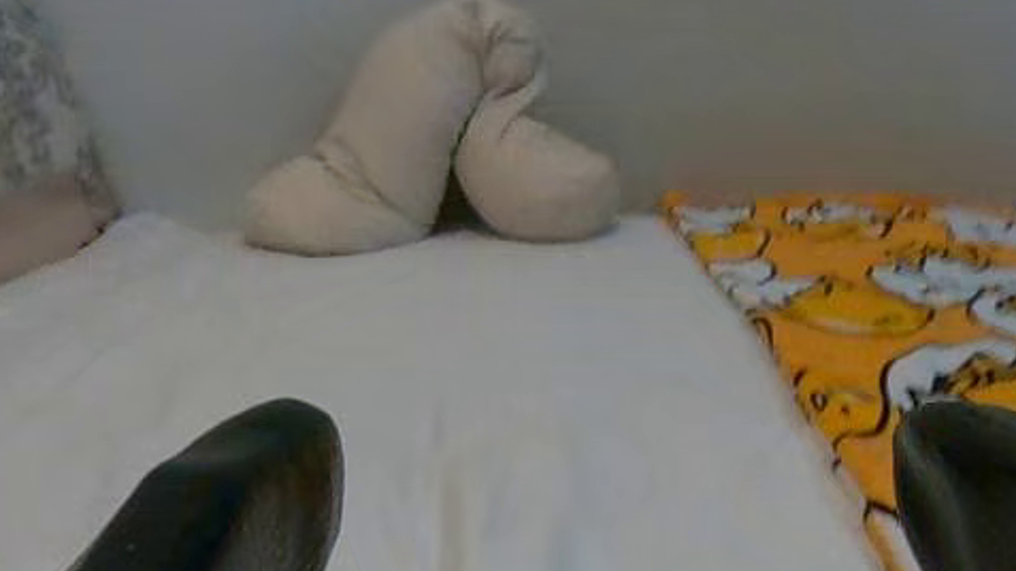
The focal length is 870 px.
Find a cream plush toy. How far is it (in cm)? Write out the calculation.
Location: (429, 128)
Opposite edges: (419, 12), (432, 224)
Size in the image = √((432 - 419)² + (224 - 12)²) = 212 px
Real size ≈ 25.3 cm
Depth = focal length × real size / size in the image = 870 × 25.3 / 212 = 103.8 cm
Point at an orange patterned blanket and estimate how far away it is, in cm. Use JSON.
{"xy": [978, 305], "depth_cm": 76.2}
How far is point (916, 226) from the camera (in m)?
1.02
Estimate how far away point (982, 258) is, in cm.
90.1
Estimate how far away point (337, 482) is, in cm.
10.5
